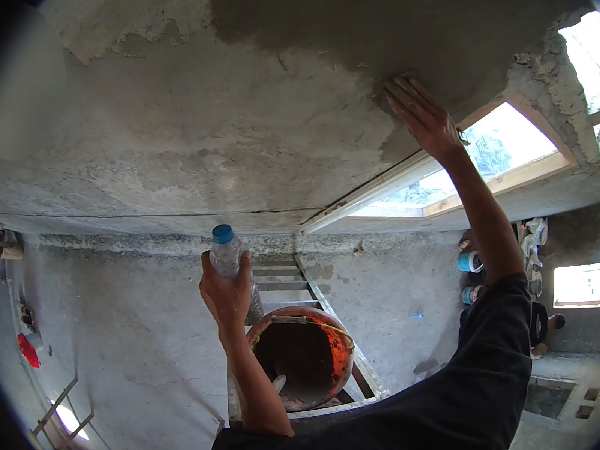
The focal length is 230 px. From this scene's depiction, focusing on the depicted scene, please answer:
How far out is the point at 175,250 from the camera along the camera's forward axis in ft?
6.442

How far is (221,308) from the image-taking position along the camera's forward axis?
313 mm

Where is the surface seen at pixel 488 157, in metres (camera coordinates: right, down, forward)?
(2.360, -0.862, 2.094)

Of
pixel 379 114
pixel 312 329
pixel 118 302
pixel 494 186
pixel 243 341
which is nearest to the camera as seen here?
pixel 243 341

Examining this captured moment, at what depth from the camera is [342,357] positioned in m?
0.530

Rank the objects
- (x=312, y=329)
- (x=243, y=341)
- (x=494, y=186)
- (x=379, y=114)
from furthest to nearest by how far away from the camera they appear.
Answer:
(x=494, y=186), (x=312, y=329), (x=379, y=114), (x=243, y=341)

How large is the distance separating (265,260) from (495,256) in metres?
2.054

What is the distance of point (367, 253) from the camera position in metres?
2.372

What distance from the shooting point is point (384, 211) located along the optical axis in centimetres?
136.7

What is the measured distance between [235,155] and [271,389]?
50.5 cm

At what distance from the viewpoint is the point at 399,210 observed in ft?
4.600

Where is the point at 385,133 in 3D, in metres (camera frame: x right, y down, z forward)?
(0.178, -0.195, 0.438)

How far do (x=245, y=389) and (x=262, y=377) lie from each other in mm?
36

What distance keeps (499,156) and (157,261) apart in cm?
429.6

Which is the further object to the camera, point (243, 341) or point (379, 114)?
point (379, 114)

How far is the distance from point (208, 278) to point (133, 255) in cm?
213.5

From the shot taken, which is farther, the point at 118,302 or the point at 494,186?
the point at 118,302

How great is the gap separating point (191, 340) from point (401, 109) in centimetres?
231.4

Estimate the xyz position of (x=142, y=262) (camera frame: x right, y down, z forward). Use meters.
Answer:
(-1.547, 0.359, 1.855)

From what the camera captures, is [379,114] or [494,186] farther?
[494,186]

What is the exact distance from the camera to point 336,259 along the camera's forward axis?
2323 millimetres

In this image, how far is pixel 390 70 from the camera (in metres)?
0.255

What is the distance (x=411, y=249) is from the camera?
98.31 inches
